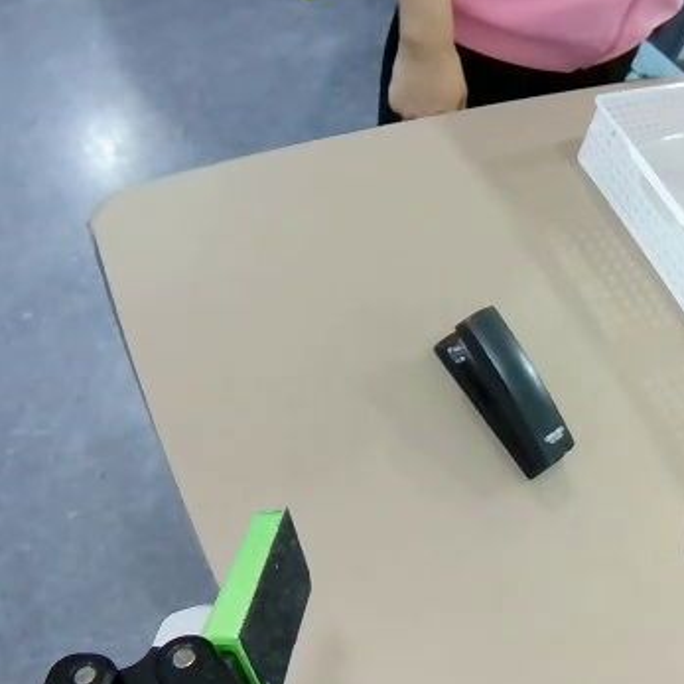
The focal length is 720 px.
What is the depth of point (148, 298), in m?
0.481
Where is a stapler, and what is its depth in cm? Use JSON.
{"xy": [505, 393], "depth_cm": 46.6}
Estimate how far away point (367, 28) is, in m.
2.056
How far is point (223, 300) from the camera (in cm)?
49.7
